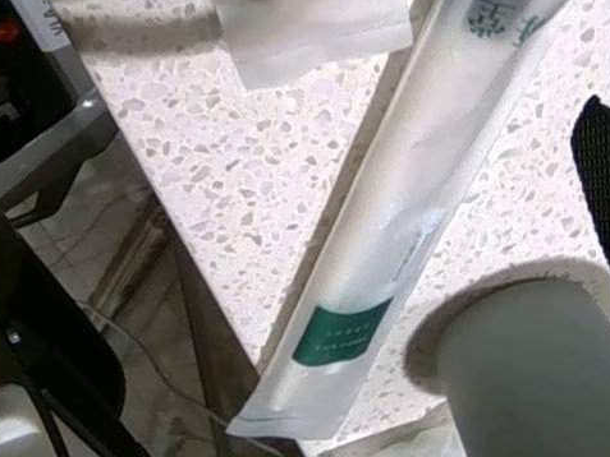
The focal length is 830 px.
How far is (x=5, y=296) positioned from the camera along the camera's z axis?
45.1cm

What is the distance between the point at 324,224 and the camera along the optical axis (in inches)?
9.59

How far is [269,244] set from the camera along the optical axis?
244 mm

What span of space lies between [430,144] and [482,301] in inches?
3.78

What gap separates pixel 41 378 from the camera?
0.432m

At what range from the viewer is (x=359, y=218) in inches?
8.93

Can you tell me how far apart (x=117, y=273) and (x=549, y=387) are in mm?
1362

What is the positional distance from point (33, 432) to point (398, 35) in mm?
300

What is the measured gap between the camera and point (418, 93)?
201mm

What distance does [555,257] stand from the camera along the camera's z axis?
288 millimetres

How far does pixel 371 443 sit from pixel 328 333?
106mm

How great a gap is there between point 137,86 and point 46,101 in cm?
79.1

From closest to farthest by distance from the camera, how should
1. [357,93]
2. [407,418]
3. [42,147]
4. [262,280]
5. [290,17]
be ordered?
[290,17]
[357,93]
[262,280]
[407,418]
[42,147]

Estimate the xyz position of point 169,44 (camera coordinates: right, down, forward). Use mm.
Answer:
(-31, -42, 184)

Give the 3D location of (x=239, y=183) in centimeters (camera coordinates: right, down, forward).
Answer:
(-1.8, -1.2, 22.2)

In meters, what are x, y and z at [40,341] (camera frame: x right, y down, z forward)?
(-0.148, 0.063, 0.454)

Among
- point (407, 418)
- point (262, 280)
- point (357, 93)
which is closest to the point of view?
point (357, 93)

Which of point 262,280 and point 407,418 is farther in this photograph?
point 407,418

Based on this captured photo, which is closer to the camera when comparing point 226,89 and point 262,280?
point 226,89

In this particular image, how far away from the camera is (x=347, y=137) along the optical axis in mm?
221

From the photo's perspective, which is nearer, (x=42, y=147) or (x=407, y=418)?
(x=407, y=418)

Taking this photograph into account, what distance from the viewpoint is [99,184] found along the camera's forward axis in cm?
138.7

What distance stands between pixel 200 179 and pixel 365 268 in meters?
0.055
